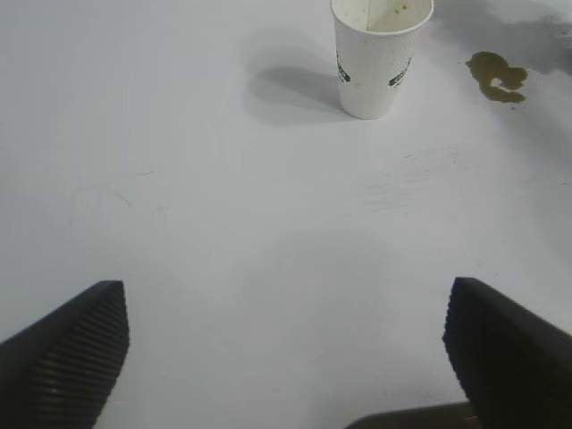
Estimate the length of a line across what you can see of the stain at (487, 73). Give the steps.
Actual span ≈ 6.1 cm
Opposite edges: (466, 62), (516, 89)
Span in pixels = √((516 - 466)² + (89 - 62)²) = 57 px
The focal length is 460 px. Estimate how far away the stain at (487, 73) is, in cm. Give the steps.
Depth = focal length × actual span / span in pixels = 460 × 6.1 / 57 = 49.2 cm
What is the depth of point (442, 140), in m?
0.47
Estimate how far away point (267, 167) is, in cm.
45.5
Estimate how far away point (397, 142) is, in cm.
46.8
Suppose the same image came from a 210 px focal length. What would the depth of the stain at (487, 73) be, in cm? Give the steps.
Depth = focal length × actual span / span in pixels = 210 × 6.1 / 57 = 22.5 cm
